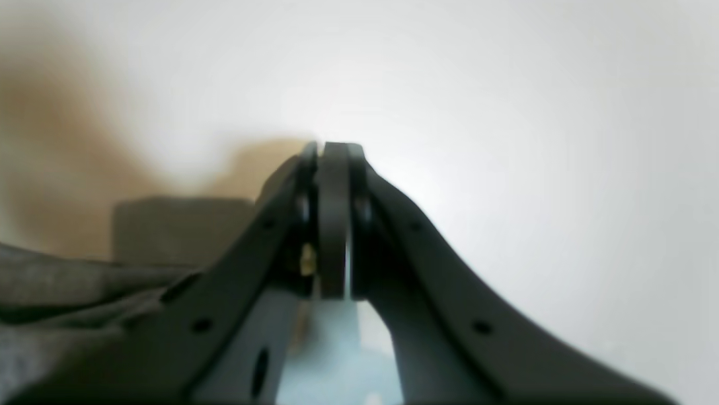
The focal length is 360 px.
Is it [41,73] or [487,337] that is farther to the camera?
[41,73]

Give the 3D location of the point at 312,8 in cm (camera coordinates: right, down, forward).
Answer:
(-1.6, -6.7, 12.3)

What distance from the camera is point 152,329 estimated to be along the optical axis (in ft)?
0.178

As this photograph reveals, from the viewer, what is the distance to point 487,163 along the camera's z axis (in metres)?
0.144

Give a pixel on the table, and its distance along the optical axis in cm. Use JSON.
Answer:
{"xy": [512, 93], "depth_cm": 14.4}

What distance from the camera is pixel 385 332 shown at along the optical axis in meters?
0.143

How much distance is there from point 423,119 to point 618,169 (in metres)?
0.090

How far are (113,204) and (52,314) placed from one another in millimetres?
38

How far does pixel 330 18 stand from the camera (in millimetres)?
125

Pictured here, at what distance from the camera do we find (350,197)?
9.2 cm

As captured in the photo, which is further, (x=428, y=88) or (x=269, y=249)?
(x=428, y=88)

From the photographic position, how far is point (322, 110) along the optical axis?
0.127 m

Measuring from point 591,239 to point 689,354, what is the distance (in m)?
0.084

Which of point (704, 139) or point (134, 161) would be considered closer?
point (134, 161)

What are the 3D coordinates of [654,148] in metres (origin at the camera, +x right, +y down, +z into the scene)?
(0.127, -0.023, 0.162)

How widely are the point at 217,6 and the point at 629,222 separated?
0.608 ft

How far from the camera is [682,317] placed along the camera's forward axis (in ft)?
0.576

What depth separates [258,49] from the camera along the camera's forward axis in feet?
0.394
